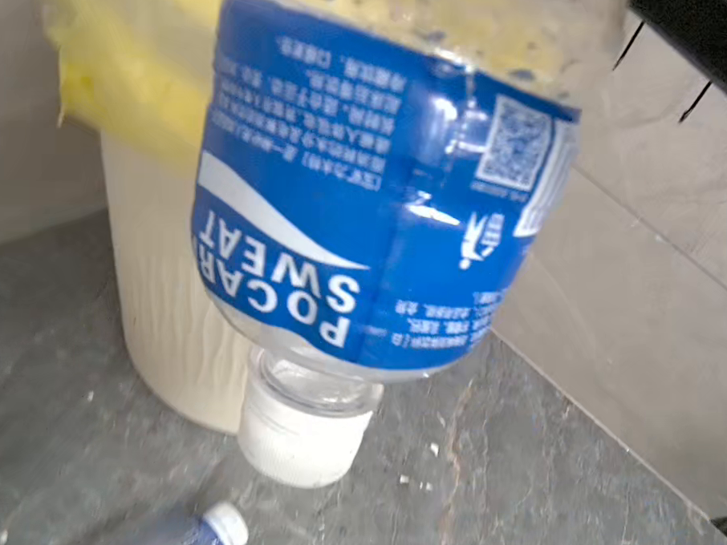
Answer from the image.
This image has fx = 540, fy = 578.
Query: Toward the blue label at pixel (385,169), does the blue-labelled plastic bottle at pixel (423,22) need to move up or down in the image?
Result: down
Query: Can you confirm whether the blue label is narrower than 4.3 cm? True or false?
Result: false
